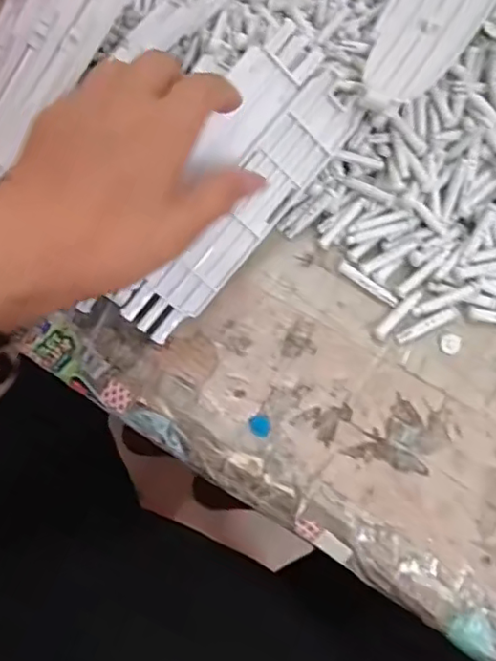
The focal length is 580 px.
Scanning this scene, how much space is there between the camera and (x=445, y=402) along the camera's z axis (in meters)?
0.332

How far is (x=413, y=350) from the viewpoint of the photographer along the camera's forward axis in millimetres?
340

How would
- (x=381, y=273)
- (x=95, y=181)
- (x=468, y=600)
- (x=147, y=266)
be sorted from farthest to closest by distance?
(x=381, y=273) > (x=468, y=600) > (x=147, y=266) > (x=95, y=181)

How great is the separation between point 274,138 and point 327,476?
18.7 centimetres

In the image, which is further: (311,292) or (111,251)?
(311,292)

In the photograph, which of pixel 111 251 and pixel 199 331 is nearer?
pixel 111 251

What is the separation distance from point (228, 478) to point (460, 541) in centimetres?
12.1

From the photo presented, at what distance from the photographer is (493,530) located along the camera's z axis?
0.318m

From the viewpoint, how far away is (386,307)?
0.342 meters

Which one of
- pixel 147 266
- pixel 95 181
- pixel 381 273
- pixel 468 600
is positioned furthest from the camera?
pixel 381 273

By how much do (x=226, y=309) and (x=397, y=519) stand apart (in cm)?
14.4

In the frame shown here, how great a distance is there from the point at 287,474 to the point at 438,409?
0.091 m

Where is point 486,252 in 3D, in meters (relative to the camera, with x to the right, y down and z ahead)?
(0.142, -0.047, 0.348)

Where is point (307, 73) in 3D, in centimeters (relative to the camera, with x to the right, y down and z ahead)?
(3.4, -14.7, 31.8)

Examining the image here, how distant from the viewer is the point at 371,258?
34.9 centimetres

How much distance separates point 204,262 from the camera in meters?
0.328

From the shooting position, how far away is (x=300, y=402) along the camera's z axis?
1.081 feet

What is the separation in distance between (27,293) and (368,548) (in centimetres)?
21.4

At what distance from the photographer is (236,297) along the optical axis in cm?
34.3

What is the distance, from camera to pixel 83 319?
1.092 ft

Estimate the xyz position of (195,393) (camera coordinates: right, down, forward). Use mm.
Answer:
(-30, 34, 326)

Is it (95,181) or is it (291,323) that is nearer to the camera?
(95,181)

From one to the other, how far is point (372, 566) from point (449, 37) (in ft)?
0.965
